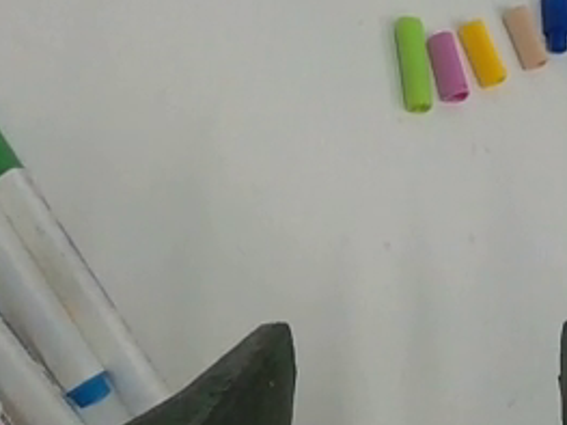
Input: Where along the depth axis is point 24,277, counting from the camera? A rough figure will do.
Output: 10 inches
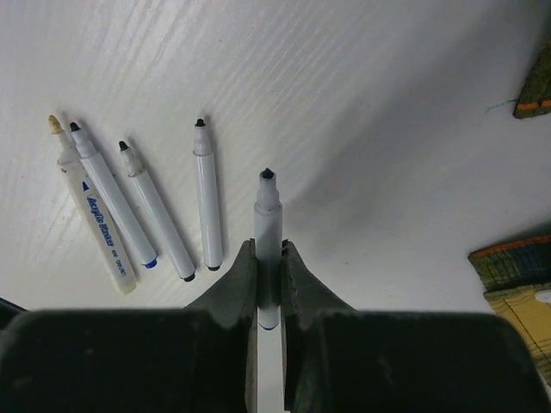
Input: Where along the depth axis is point 223,141, counting from the camera? A rough figure will do.
Output: 6 inches
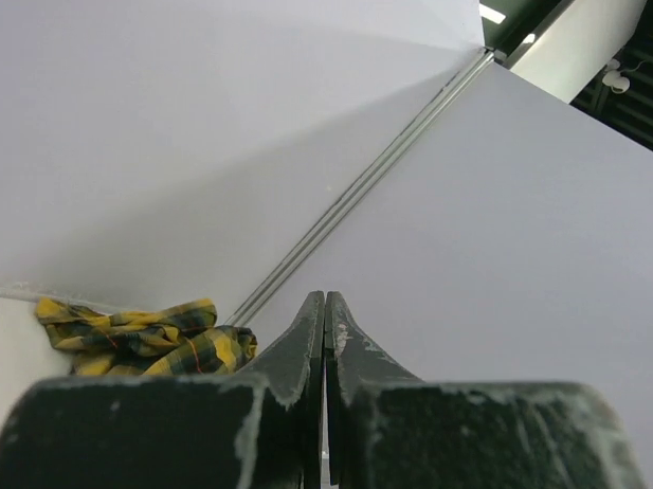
Input: Where along the depth axis is point 271,334, counting from the camera? A rough figure will do.
Output: 39 inches
